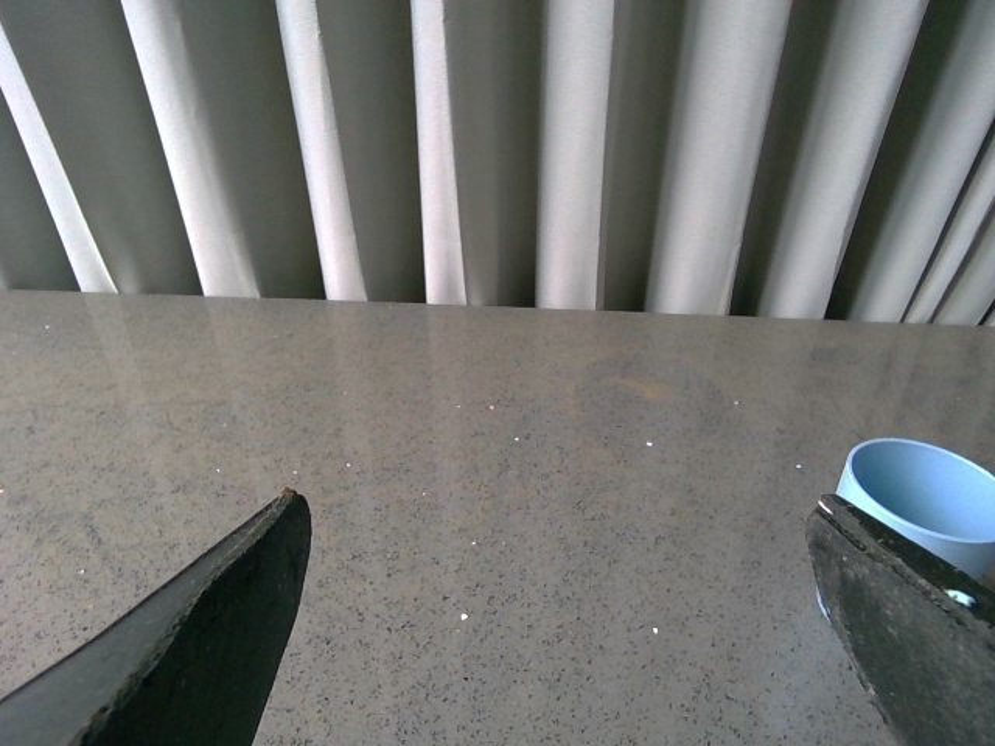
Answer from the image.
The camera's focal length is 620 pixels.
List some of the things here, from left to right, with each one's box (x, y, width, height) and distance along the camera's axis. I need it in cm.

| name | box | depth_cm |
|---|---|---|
| grey curtain | [0, 0, 995, 325] | 61.9 |
| light blue cup | [836, 438, 159, 140] | 34.0 |

